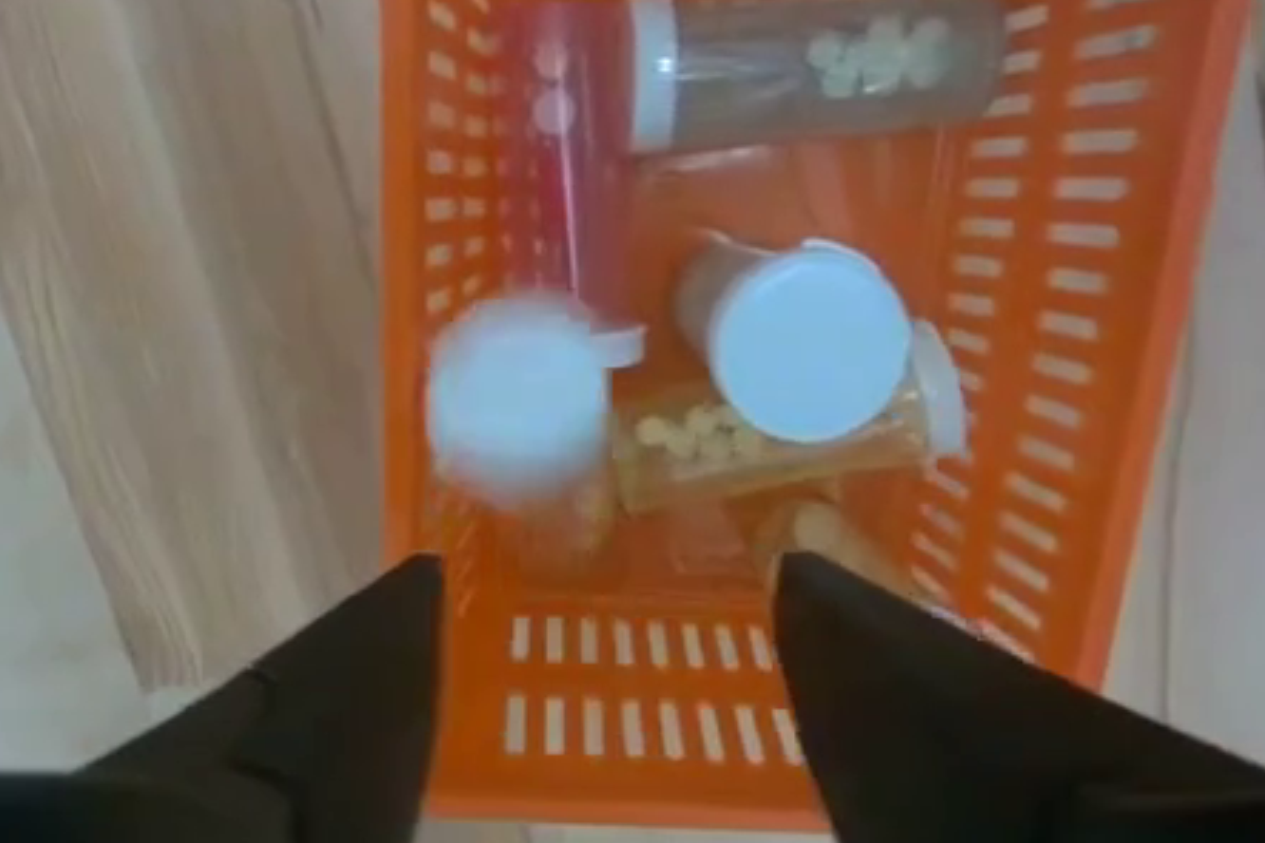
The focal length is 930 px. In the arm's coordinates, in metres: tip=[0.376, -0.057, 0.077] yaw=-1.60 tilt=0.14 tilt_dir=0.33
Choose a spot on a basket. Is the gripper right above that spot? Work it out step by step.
Basket: pixel (1092, 340)
Where the gripper would land: (594, 417)
Error right in the image ≈ 0.078 m
Error up in the image ≈ 0.023 m
Image right, in the arm's axes = (cos(yaw), sin(yaw)) = (cos(-1.60), sin(-1.60)) = (-0.029, -1.000)
Image up, in the arm's axes = (-sin(yaw), cos(yaw)) = (1.000, -0.029)
Move = error right × image right + error up × image up = 0.078 × (-0.029, -1.000) + 0.023 × (1.000, -0.029) = (0.021, -0.079) m
Goal = tip + move = (0.376, -0.057) + (0.021, -0.079) = (0.397, -0.136) m
Length of the move = √(0.021² + (-0.079)²) = 0.082 m
Lined up (within 0.02 m)? 0.082 ≥ 0.02, so no
